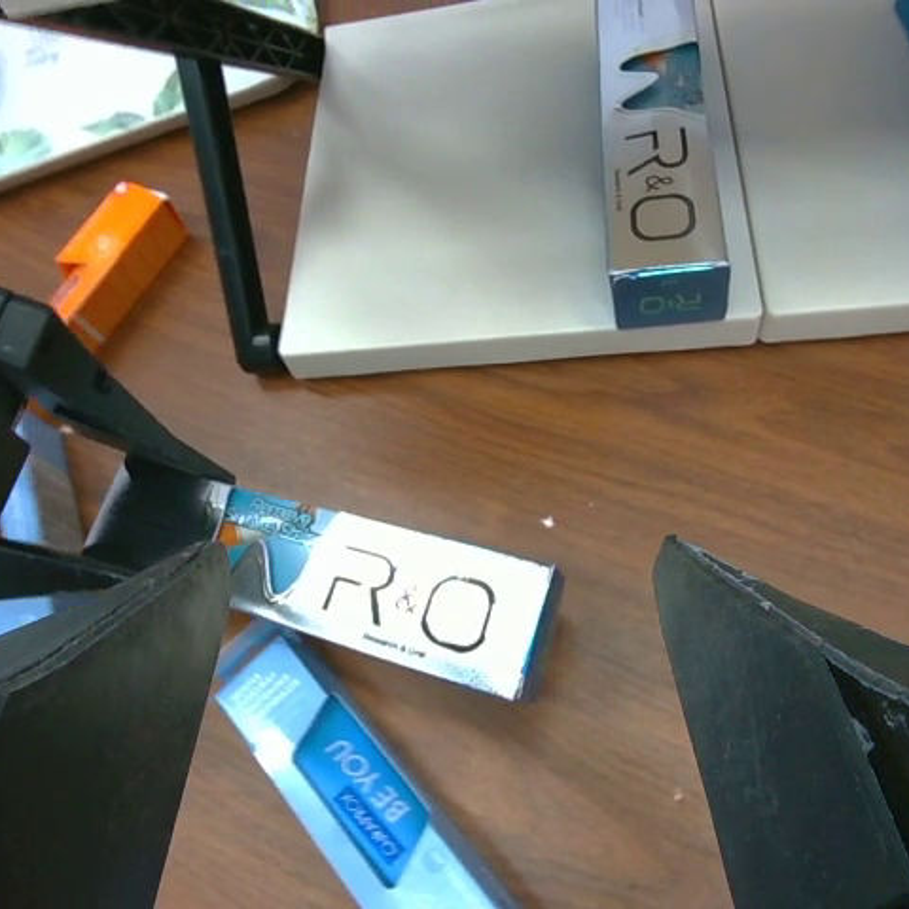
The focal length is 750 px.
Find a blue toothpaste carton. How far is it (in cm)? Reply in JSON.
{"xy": [400, 856], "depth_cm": 26.6}
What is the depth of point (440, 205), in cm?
38.7
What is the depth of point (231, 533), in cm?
28.5
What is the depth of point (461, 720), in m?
0.309
